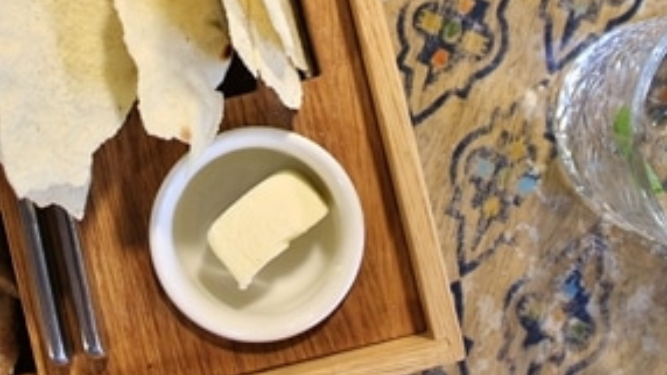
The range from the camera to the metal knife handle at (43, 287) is 59 cm.
